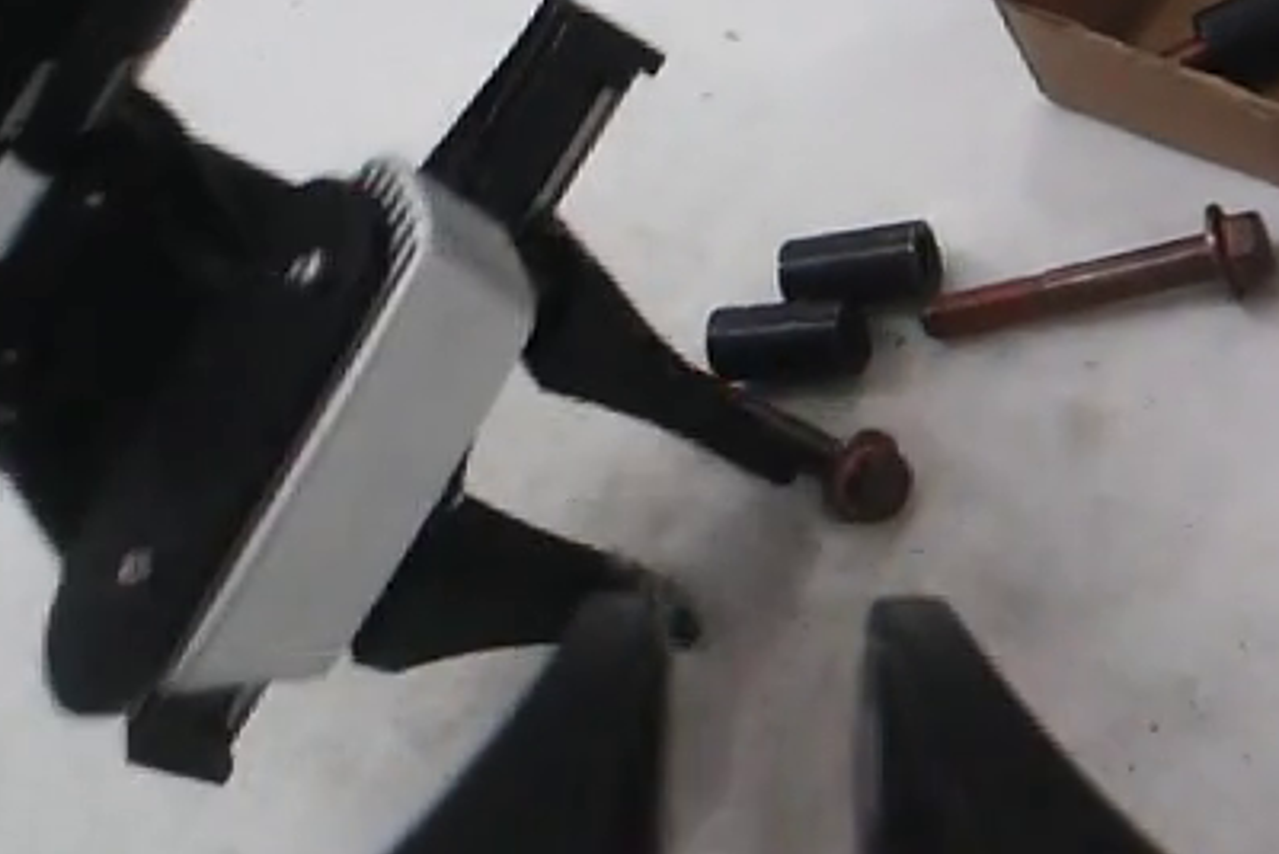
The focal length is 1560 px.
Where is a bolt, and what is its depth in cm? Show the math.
Location: (1235, 254)
Edge pixels: (953, 292), (1272, 244)
Size in pixels = sqrt((1272 - 953)**2 + (292 - 244)**2) = 323 px
Physical size ~ 6.8 cm
Depth = focal length * physical size / size in pixels = 1560 * 6.8 / 323 = 32.8 cm
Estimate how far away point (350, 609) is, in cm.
19.8
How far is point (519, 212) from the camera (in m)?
0.272
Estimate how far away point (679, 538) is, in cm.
34.9
